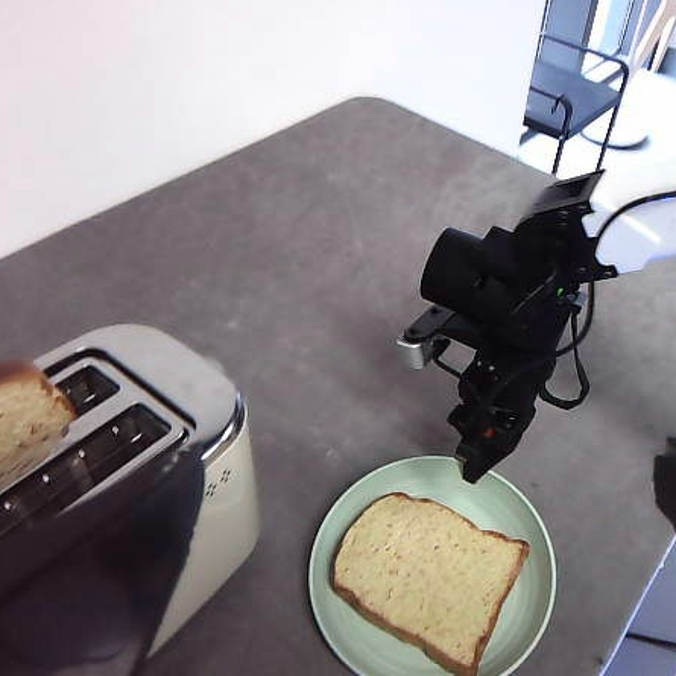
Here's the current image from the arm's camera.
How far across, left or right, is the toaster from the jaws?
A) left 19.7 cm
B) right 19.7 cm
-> A
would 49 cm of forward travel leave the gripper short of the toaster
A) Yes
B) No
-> B
